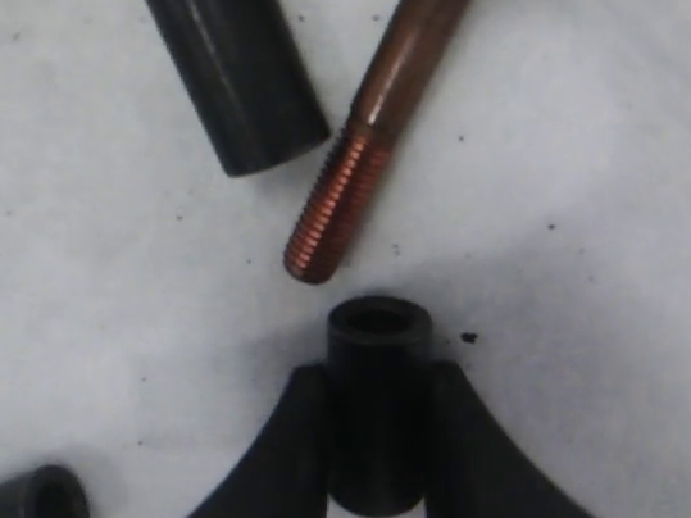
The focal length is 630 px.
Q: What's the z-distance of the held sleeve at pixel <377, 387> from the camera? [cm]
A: I'd estimate 10.3 centimeters.
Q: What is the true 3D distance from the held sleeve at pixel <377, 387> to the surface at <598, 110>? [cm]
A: Best guess: 5.9 centimeters.
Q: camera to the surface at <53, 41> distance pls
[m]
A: I'd estimate 0.098 meters.
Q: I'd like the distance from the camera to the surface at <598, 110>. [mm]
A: It's 103 millimeters away.
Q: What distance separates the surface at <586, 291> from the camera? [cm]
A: That's 11.6 centimeters.
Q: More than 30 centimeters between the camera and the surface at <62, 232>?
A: nope
